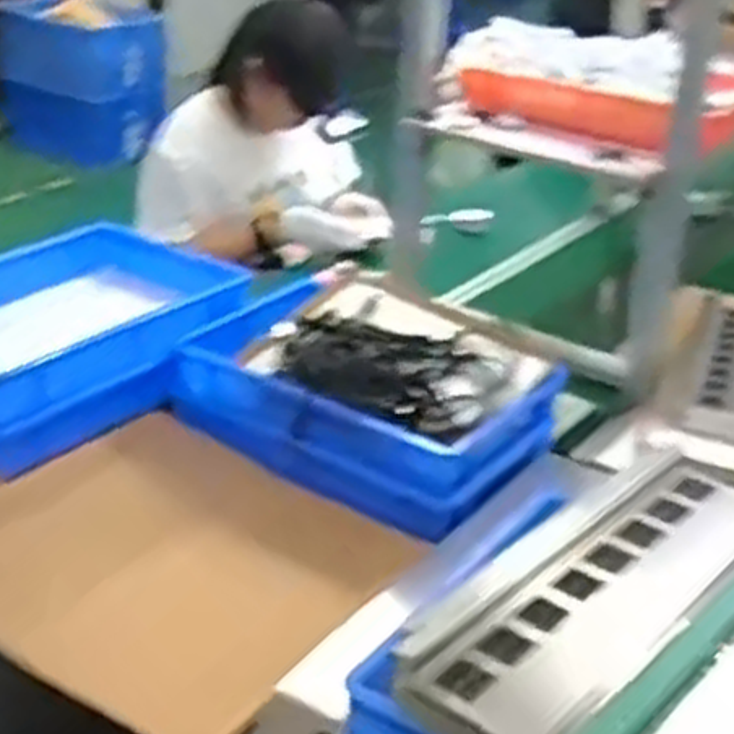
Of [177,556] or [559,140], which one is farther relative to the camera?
[559,140]

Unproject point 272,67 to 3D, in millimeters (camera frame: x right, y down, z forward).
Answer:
(-164, -522, 2150)

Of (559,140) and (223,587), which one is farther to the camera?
(559,140)

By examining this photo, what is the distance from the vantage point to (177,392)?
157.0 centimetres

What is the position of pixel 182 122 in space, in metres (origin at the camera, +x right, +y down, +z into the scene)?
(-0.328, -0.439, 2.231)

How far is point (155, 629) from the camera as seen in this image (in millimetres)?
1384

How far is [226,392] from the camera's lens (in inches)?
60.22

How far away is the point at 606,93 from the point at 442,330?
0.45 meters

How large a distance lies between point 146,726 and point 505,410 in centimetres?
57.3

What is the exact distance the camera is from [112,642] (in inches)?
53.51

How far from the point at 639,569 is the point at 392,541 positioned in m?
0.37

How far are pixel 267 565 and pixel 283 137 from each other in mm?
1102

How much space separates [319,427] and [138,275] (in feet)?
1.30

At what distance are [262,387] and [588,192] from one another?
4.129 ft

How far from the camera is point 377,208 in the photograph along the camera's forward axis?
2.34 metres

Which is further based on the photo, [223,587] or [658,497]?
[223,587]

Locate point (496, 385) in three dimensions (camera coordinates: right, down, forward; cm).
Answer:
(16.4, 2.4, 154.5)

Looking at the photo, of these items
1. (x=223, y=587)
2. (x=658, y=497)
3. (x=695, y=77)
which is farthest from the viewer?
(x=695, y=77)

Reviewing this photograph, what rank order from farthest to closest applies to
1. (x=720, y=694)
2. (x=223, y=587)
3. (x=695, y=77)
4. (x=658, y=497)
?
(x=695, y=77) > (x=223, y=587) > (x=658, y=497) > (x=720, y=694)

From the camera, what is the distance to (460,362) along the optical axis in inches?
61.39

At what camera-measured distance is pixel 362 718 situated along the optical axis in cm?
107.5

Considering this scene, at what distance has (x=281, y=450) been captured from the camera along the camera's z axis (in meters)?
1.52

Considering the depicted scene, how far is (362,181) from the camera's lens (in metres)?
2.38
